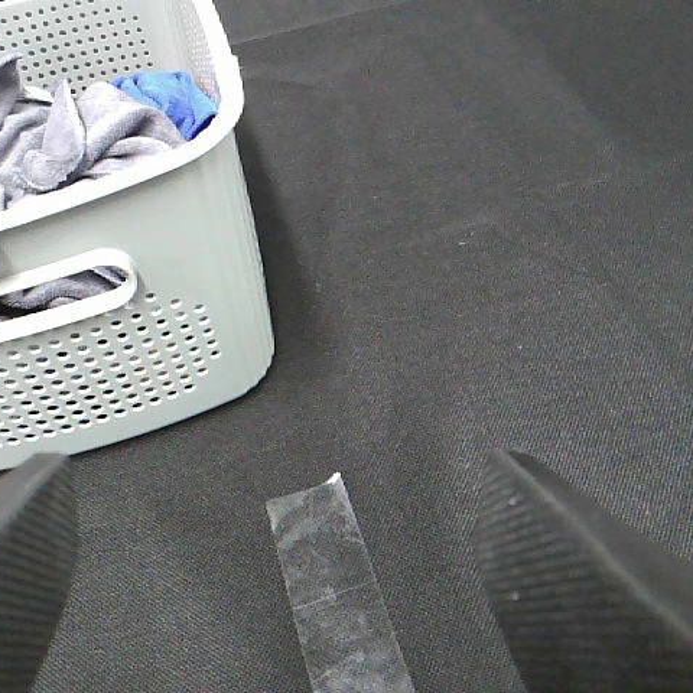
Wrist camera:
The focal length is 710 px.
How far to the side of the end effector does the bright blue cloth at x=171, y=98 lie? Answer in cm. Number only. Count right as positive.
-6.8
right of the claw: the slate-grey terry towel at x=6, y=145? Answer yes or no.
No.
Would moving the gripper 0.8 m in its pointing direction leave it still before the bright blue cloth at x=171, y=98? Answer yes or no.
No.
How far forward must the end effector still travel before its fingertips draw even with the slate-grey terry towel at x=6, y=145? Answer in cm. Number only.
36.8
